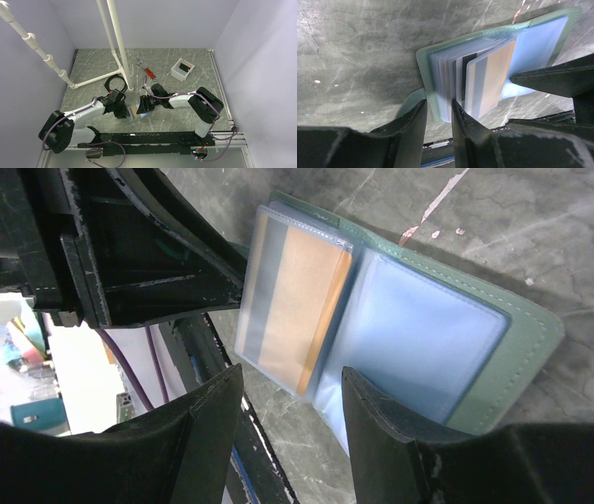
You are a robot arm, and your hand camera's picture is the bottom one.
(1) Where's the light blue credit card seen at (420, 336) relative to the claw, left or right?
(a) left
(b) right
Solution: (b) right
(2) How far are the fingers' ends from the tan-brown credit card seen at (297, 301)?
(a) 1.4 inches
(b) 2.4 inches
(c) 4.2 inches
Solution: (a) 1.4 inches
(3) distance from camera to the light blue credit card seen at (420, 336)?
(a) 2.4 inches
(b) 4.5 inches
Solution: (b) 4.5 inches
